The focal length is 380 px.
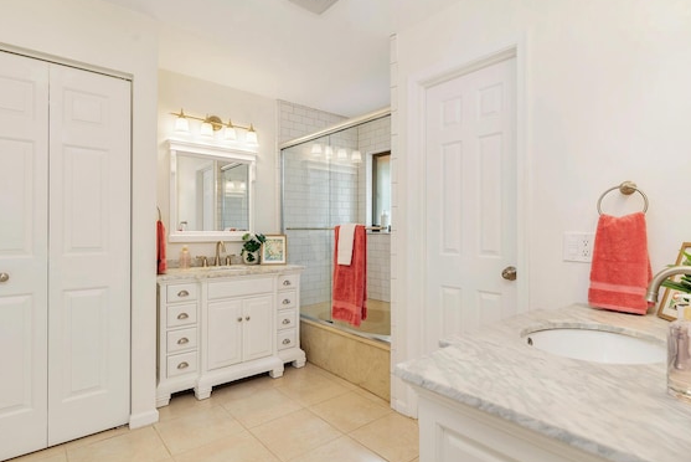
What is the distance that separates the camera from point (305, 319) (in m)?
3.42

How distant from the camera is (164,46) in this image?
104 inches

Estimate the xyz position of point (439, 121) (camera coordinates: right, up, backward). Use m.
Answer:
(0.56, 0.66, -2.23)

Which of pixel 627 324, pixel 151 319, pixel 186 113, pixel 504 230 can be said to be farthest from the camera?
pixel 186 113

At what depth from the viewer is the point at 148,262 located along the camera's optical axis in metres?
2.29

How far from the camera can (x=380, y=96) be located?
360 cm

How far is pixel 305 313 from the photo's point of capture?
3.53 meters

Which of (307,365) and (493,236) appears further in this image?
(307,365)

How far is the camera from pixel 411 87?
232 centimetres

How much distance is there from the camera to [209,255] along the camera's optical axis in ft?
10.7

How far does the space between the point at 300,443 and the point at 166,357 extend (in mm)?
1112

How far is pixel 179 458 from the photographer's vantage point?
6.36ft

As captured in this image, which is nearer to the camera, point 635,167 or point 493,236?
point 635,167

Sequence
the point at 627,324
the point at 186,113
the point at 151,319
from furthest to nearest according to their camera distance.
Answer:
the point at 186,113, the point at 151,319, the point at 627,324

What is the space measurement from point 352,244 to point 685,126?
1.99 m

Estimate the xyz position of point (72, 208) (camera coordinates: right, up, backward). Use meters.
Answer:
(-1.49, 0.13, -2.07)

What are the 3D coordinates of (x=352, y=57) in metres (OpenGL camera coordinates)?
(0.06, 1.30, -2.80)

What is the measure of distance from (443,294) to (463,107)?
1.09 meters

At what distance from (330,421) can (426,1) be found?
8.25 feet

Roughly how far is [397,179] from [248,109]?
1854mm

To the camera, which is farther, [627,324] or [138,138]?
[138,138]

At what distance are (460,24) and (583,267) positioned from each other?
1.44 m

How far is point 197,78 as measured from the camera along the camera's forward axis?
3.22 metres
